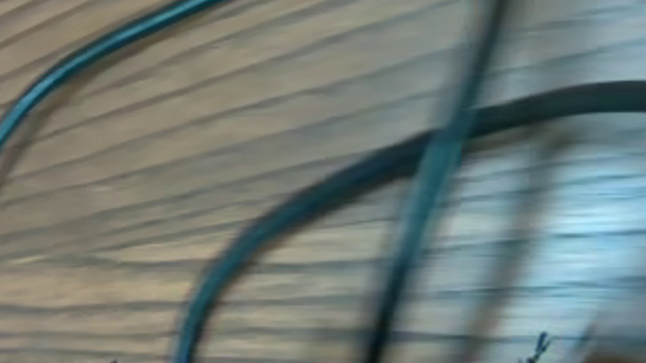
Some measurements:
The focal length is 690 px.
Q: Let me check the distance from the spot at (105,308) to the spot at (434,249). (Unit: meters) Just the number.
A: 0.086
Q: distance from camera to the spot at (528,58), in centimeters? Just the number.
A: 13.1
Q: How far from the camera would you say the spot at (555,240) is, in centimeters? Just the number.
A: 12.5
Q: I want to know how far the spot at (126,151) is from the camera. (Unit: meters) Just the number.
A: 0.175
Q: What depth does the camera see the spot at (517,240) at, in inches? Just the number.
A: 5.0
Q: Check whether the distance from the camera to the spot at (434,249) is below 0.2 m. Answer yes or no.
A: yes
